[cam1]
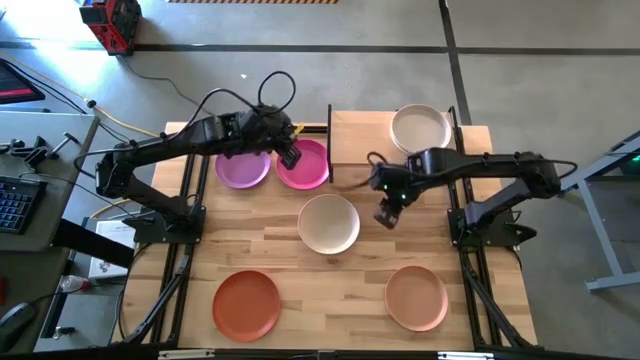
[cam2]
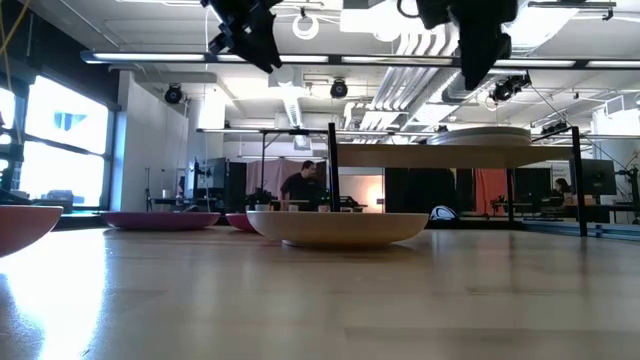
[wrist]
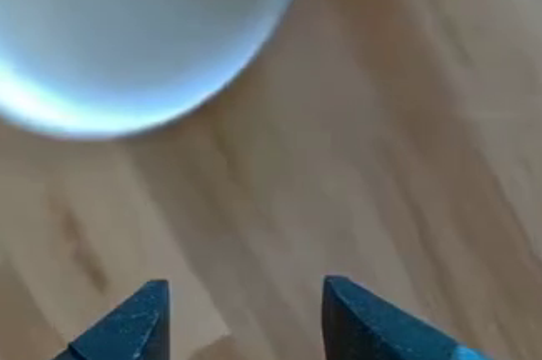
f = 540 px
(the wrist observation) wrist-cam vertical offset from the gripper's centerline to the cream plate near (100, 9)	5 cm up
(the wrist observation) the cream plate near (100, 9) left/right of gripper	left
